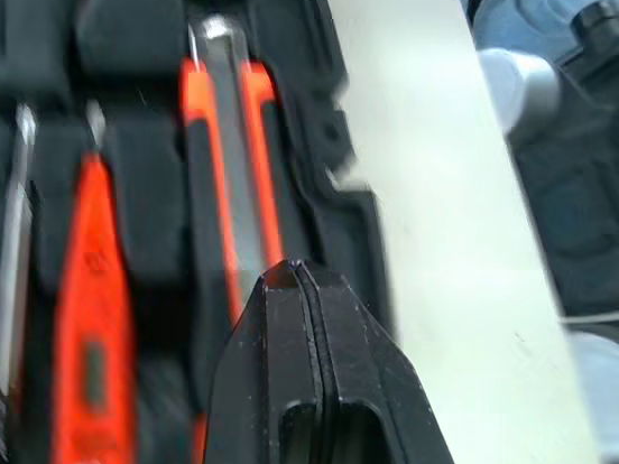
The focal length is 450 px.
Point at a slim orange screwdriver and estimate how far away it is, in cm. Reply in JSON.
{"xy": [86, 321], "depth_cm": 10.9}
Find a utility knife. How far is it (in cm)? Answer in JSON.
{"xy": [228, 197], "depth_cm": 12.4}
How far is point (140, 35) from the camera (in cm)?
14.0
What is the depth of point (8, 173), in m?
0.119
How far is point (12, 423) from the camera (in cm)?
10.4
